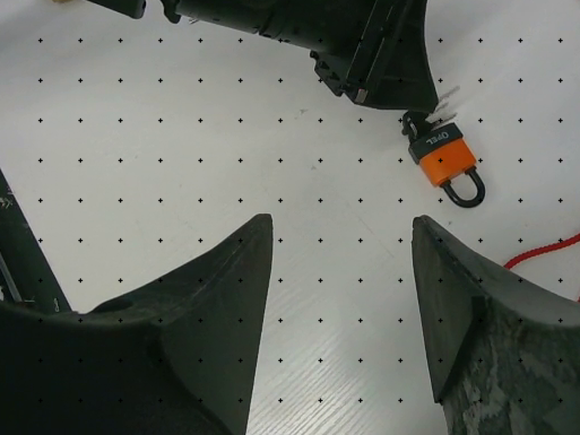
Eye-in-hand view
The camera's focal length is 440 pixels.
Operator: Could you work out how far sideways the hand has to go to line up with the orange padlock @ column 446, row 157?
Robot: Right: 85 millimetres
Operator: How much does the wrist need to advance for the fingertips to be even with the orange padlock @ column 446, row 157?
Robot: 166 millimetres
